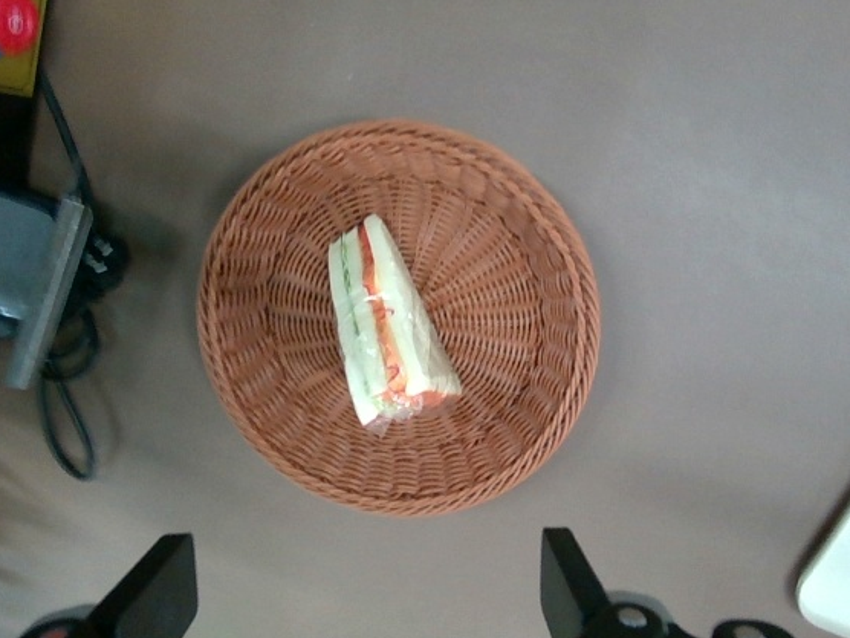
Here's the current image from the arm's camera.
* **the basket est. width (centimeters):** 29.2
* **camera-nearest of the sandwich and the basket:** sandwich
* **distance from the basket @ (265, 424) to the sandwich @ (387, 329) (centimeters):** 15.7
